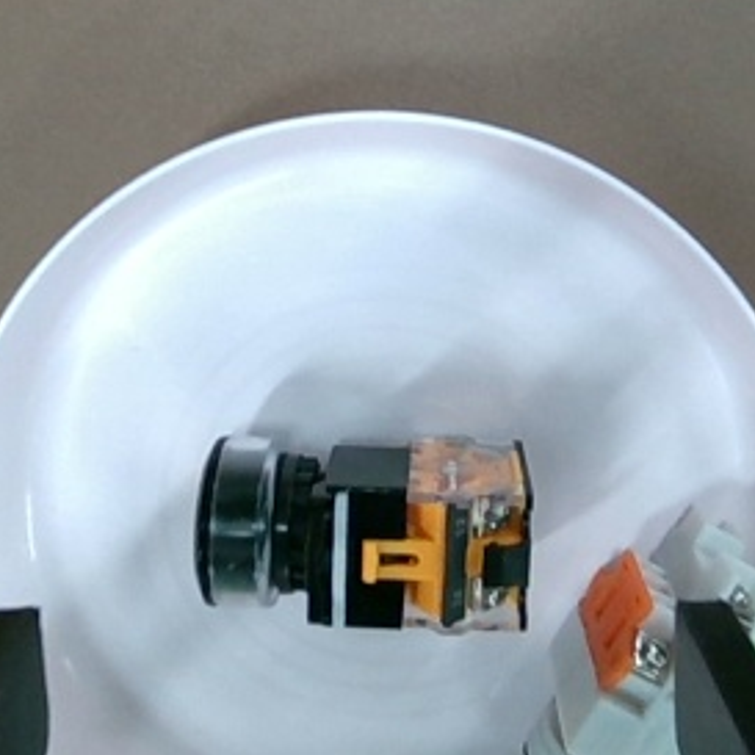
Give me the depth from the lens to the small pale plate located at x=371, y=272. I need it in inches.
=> About 9.2 in
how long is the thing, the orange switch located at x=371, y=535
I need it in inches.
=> About 2.6 in
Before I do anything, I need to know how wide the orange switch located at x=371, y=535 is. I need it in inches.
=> About 1.4 in
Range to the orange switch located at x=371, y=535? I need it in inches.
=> About 8.2 in
